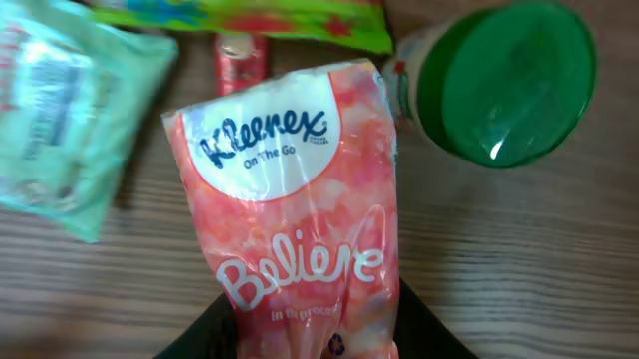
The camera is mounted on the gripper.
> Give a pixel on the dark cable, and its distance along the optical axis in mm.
I can't spot any dark cable.
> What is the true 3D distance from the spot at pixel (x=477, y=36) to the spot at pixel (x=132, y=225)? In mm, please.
It's about 226 millimeters.
